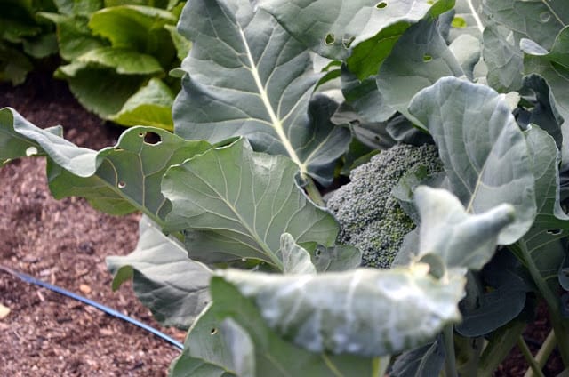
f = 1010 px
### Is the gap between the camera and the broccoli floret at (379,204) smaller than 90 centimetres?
No

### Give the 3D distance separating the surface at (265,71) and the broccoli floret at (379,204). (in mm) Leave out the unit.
251

